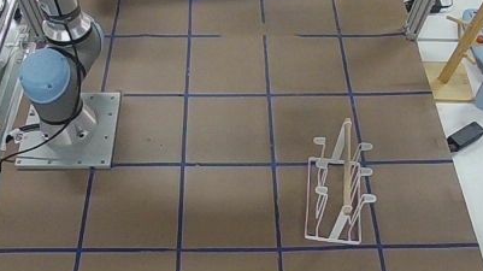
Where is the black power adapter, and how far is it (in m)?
(469, 133), 1.290 m
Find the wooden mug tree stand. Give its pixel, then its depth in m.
(452, 81), 1.401 m
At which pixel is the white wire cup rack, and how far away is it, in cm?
(334, 200), 111.8 cm
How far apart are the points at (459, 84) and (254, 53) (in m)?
0.650
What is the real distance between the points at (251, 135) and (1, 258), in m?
0.699
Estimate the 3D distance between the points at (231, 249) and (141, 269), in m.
0.216
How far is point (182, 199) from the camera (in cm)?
112.7
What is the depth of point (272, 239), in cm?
107.1
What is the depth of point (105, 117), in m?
1.241
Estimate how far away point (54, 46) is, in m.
1.066
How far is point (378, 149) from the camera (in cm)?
119.7
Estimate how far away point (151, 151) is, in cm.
120.3
